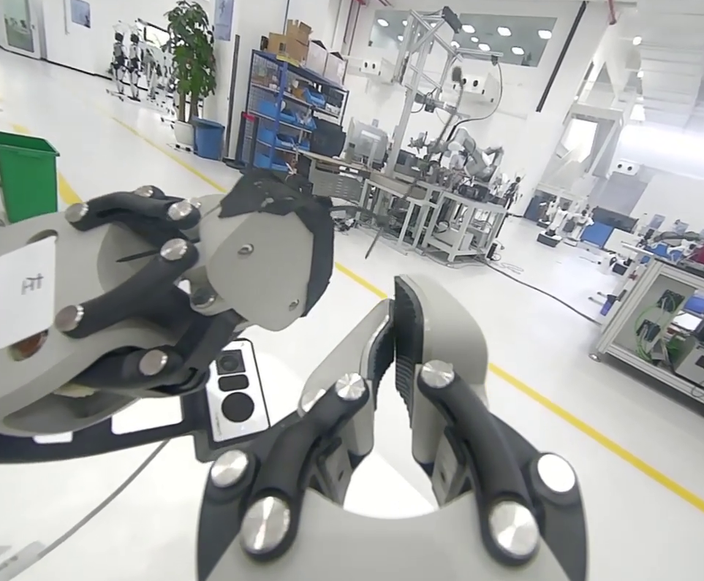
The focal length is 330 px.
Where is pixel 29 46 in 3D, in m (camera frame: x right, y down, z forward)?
(-4.885, -3.749, 5.729)

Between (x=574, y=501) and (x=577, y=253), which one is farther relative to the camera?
(x=577, y=253)

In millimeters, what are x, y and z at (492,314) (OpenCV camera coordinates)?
(1286, 221, 2813)

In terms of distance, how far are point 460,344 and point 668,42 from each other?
696.8 centimetres

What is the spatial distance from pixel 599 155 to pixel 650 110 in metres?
1.115

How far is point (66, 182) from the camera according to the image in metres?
2.841

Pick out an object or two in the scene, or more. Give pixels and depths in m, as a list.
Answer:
- green bin (24, 169): 1.975 m

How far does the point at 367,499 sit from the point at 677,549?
168.4cm

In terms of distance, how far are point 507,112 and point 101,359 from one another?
7.306m

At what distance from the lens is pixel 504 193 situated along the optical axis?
4100 mm

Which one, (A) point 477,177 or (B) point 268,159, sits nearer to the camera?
(A) point 477,177

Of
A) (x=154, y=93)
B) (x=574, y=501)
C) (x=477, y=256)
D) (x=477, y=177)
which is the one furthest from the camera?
(x=154, y=93)

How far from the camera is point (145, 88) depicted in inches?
227.66

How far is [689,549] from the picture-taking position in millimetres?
1154

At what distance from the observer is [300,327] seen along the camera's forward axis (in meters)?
1.985

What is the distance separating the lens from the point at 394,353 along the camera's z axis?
114mm

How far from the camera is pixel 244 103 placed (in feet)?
15.239

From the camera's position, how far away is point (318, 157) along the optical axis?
12.584 feet
